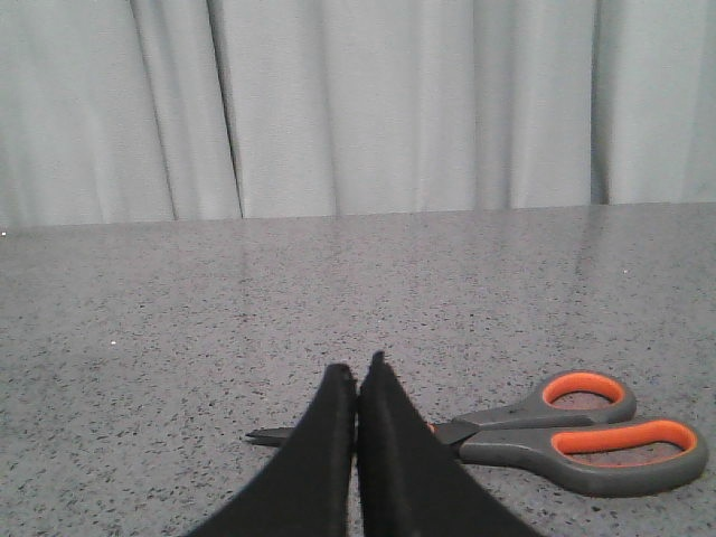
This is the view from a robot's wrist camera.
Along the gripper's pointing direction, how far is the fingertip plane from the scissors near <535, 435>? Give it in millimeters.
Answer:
100 millimeters
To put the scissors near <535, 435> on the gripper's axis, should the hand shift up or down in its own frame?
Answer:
Down
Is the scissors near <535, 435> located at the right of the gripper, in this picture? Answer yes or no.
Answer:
Yes
